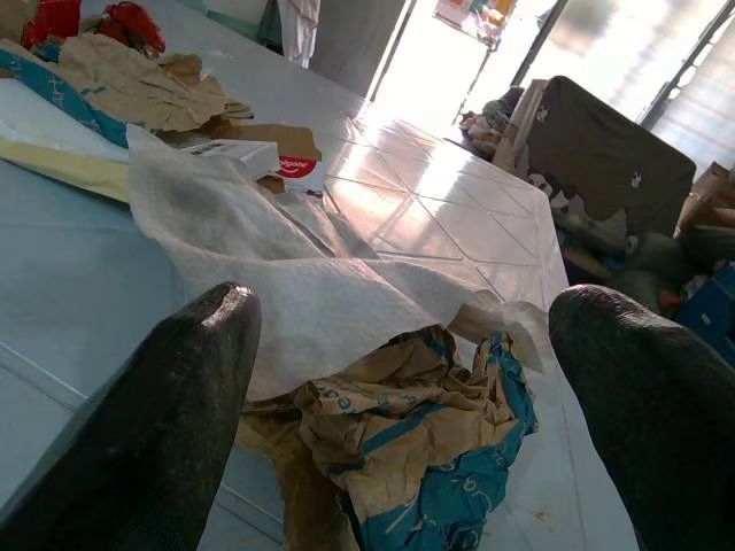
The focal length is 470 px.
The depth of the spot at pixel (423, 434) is 13.5 centimeters.
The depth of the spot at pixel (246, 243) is 18.7 centimeters.
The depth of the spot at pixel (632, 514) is 7.6 centimeters.
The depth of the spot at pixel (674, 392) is 6.6 centimeters.
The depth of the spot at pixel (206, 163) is 21.2 centimeters.
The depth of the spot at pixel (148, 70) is 30.9 centimeters.
